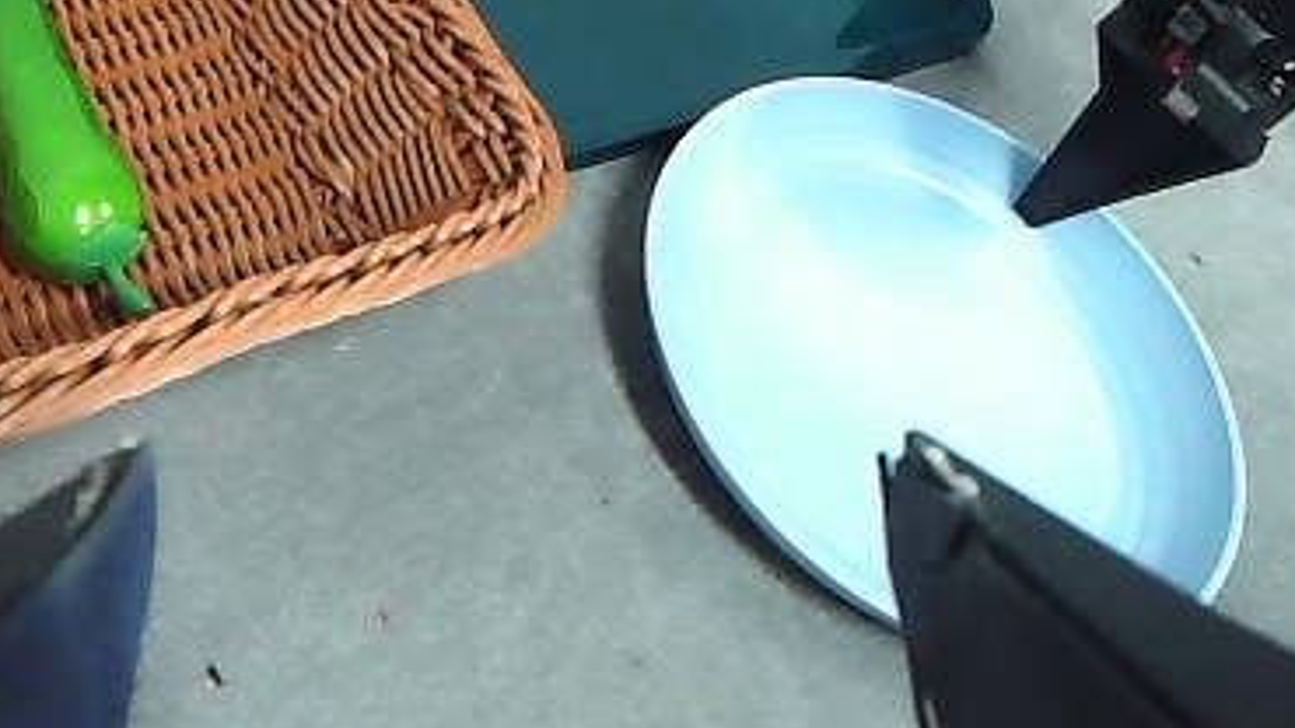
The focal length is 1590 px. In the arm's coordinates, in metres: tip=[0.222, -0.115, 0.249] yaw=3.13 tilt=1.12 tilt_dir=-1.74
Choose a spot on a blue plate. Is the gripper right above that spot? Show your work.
Blue plate: at (855, 292)
Where the gripper would land: below the picture
Offset right in the picture ≈ 0.186 m
Offset up in the picture ≈ 0.239 m
Picture right, in the arm's axes = (cos(yaw), sin(yaw)) = (cos(3.13), sin(3.13)) = (-1.000, 0.012)
Picture up, in the arm's axes = (-sin(yaw), cos(yaw)) = (-0.012, -1.000)
Move = offset right × picture right + offset up × picture up = 0.186 × (-1.000, 0.012) + 0.239 × (-0.012, -1.000) = (-0.189, -0.237) m
Goal = tip + move = (0.222, -0.115) + (-0.189, -0.237) = (0.033, -0.352) m
Length of the move = √((-0.189)² + (-0.237)²) = 0.303 m
Lined up (within 0.02 m)? 0.303 ≥ 0.02, so no
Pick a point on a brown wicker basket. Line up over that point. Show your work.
Brown wicker basket: at (341, 148)
Where the gripper would land: below the picture
Offset right in the picture ≈ 0.015 m
Offset up in the picture ≈ 0.231 m
Picture right, in the arm's axes = (cos(yaw), sin(yaw)) = (cos(3.13), sin(3.13)) = (-1.000, 0.012)
Picture up, in the arm's axes = (-sin(yaw), cos(yaw)) = (-0.012, -1.000)
Move = offset right × picture right + offset up × picture up = 0.015 × (-1.000, 0.012) + 0.231 × (-0.012, -1.000) = (-0.018, -0.231) m
Goal = tip + move = (0.222, -0.115) + (-0.018, -0.231) = (0.204, -0.346) m
Length of the move = √((-0.018)² + (-0.231)²) = 0.232 m
Lined up before moving (within 0.02 m)? 0.232 ≥ 0.02, so no
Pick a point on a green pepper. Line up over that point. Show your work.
Green pepper: at (61, 183)
Where the gripper would land: below the picture
Offset right in the picture ≈ -0.053 m
Offset up in the picture ≈ 0.177 m
Picture right, in the arm's axes = (cos(yaw), sin(yaw)) = (cos(3.13), sin(3.13)) = (-1.000, 0.012)
Picture up, in the arm's axes = (-sin(yaw), cos(yaw)) = (-0.012, -1.000)
Move = offset right × picture right + offset up × picture up = -0.053 × (-1.000, 0.012) + 0.177 × (-0.012, -1.000) = (0.051, -0.178) m
Goal = tip + move = (0.222, -0.115) + (0.051, -0.178) = (0.273, -0.293) m
Length of the move = √(0.051² + (-0.178)²) = 0.185 m
Lined up before moving (within 0.02 m)? 0.185 ≥ 0.02, so no
